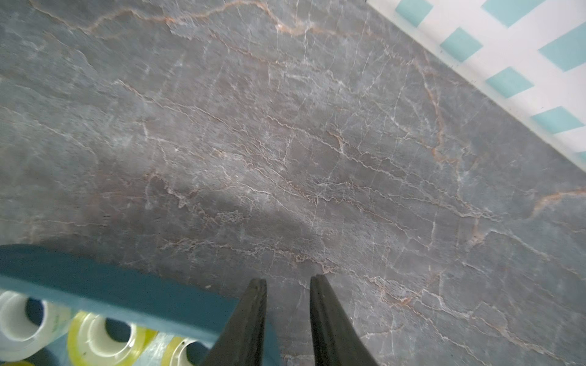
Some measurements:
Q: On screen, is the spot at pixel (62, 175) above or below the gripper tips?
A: above
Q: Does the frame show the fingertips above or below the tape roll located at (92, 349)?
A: above
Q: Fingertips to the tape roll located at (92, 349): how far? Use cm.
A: 14.5 cm
